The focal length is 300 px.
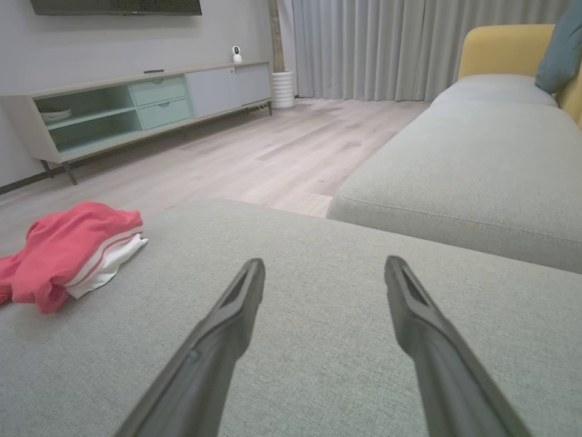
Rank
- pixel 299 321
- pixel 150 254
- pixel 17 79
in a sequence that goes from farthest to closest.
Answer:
pixel 17 79, pixel 150 254, pixel 299 321

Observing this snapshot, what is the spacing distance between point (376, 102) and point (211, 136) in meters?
1.991

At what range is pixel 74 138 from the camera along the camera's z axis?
205.6cm

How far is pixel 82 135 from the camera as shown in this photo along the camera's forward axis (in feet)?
6.848

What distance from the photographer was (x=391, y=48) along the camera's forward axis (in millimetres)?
3333

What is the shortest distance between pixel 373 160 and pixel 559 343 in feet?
1.904

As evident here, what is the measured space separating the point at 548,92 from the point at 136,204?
212.8 cm

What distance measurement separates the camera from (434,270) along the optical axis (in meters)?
0.320

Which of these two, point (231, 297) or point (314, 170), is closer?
point (231, 297)

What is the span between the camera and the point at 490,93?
137.8 centimetres

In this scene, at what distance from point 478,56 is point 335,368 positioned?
9.247 feet

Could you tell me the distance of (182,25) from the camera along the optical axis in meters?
2.678

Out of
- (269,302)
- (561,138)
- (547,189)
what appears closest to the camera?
(269,302)

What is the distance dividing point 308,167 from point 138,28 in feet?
5.817

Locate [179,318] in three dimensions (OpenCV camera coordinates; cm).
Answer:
(-11.1, 10.0, 30.0)

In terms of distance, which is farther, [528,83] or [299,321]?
[528,83]

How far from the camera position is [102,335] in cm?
29.7

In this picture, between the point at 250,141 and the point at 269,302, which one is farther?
the point at 250,141

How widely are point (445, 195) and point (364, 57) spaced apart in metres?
3.556

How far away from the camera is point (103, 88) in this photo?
2.078 meters

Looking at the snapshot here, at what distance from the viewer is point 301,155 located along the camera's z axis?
198.7 cm

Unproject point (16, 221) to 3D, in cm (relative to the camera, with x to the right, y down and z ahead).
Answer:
(-135.7, 1.5, 155.9)

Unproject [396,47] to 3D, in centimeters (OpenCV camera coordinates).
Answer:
(115.6, -188.2, 330.4)
